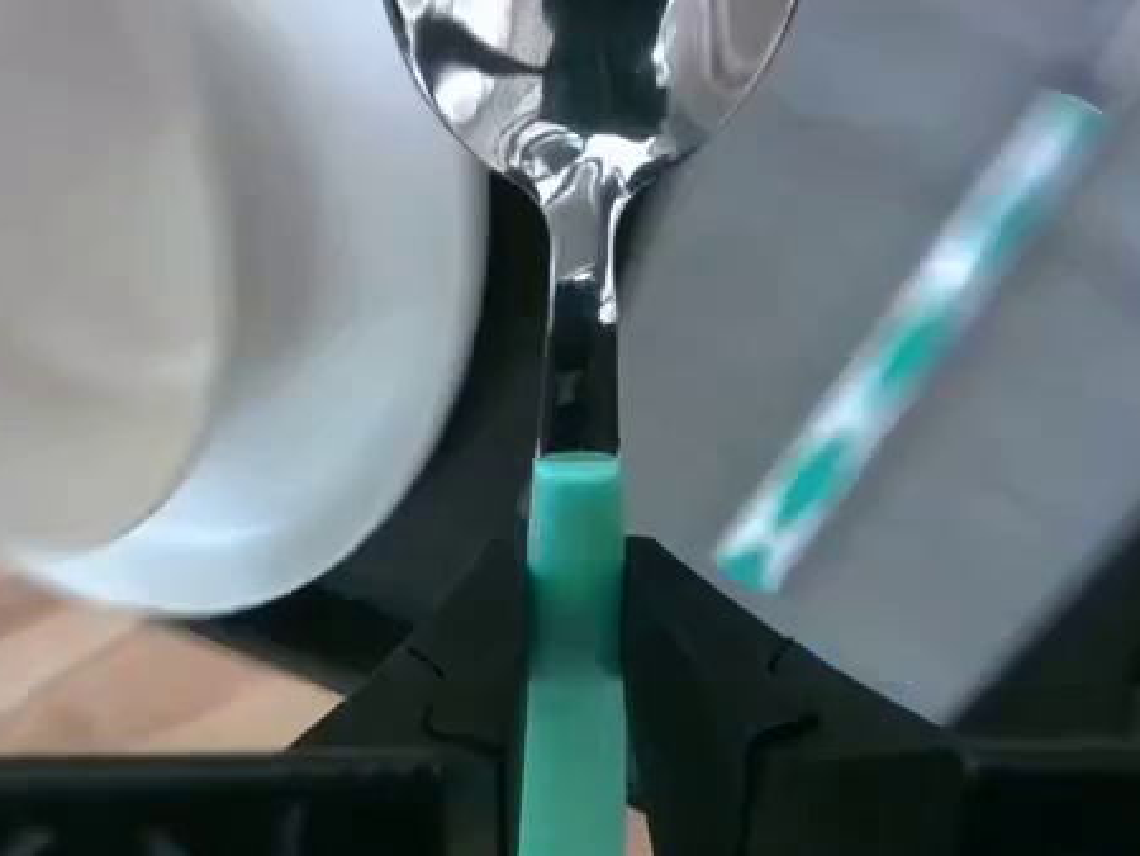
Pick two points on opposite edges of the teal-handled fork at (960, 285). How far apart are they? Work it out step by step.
Actual span: about 1.7 cm
Endpoints: (924, 258), (985, 303)
Span in pixels = sqrt((985 - 924)^2 + (303 - 258)^2) = 76 px
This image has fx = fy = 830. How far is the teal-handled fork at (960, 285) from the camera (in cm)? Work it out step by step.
Depth = focal length * actual span / span in pixels = 830 * 1.7 / 76 = 18.6 cm
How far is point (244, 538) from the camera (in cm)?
26.1
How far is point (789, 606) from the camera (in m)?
0.219
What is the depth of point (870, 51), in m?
0.168
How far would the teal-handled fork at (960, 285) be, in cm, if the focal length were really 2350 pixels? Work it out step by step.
Depth = focal length * actual span / span in pixels = 2350 * 1.7 / 76 = 52.6 cm
